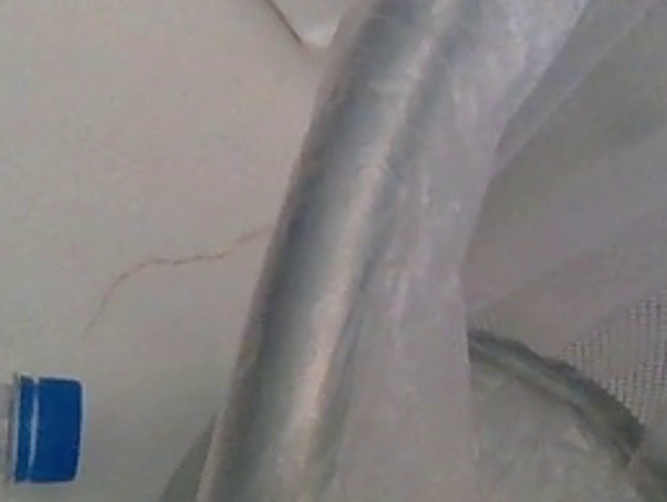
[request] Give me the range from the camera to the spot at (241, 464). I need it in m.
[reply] 0.071 m
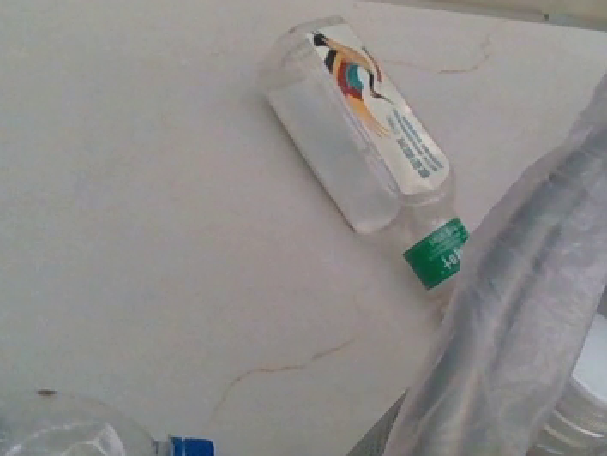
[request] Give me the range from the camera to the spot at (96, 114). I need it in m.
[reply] 0.417 m
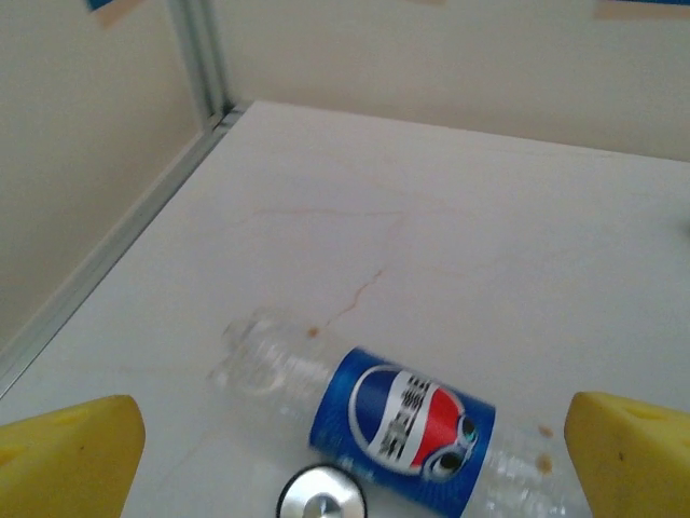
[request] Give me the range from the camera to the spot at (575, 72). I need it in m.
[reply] 0.417 m
